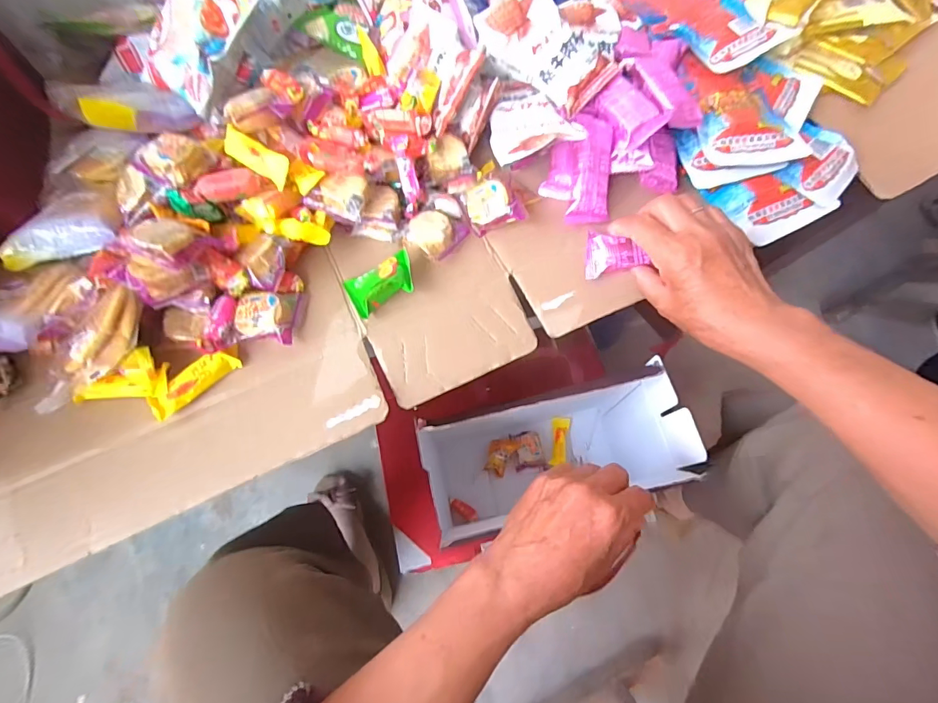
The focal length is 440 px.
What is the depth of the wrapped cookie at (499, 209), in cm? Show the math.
Edges: (466, 213), (517, 194)
True size ≈ 5.0 cm
Size in the image = √((517 - 466)² + (213 - 194)²) = 54 px
Depth = focal length · true size / size in the image = 440 · 5.0 / 54 = 40.7 cm
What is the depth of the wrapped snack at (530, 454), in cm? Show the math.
Edges: (530, 431), (530, 468)
True size ≈ 5.6 cm
Size in the image = 468 - 431 = 37 px
Depth = focal length · true size / size in the image = 440 · 5.6 / 37 = 66.6 cm
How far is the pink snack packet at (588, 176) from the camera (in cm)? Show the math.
Edges: (592, 115), (587, 224)
True size ≈ 10.3 cm
Size in the image = √((592 - 587)² + (224 - 115)²) = 109 px
Depth = focal length · true size / size in the image = 440 · 10.3 / 109 = 41.6 cm
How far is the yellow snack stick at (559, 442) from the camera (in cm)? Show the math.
Edges: (561, 417), (558, 465)
True size ≈ 7.2 cm
Size in the image = √((561 - 558)² + (465 - 417)²) = 48 px
Depth = focal length · true size / size in the image = 440 · 7.2 / 48 = 66.0 cm
